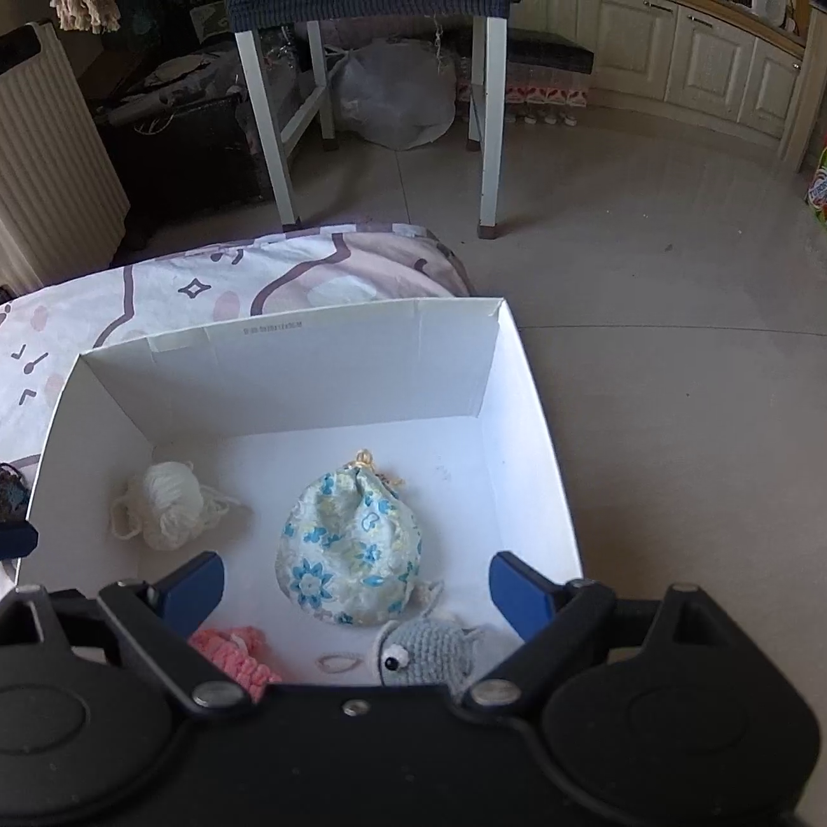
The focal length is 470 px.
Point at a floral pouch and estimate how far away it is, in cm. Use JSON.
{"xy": [348, 558], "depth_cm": 27.1}
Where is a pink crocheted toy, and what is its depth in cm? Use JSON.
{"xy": [228, 650], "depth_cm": 23.6}
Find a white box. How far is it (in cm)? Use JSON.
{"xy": [278, 400], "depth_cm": 31.7}
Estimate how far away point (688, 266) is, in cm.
65.9
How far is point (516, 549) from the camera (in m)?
0.267
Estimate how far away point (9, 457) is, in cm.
37.2
